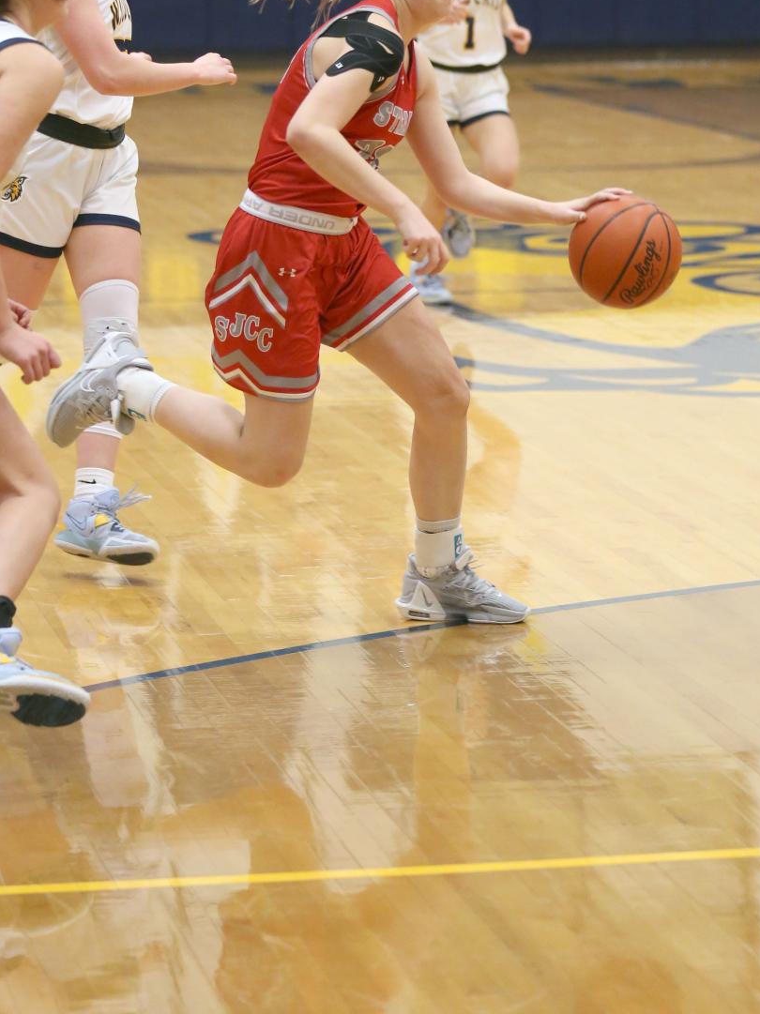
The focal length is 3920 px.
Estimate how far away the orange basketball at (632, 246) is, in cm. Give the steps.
Edge pixels: (567, 253), (682, 253)
True size ~ 26.6 cm
Apparent size = 682 - 567 = 115 px
Depth = focal length * true size / apparent size = 3920 * 26.6 / 115 = 906.7 cm
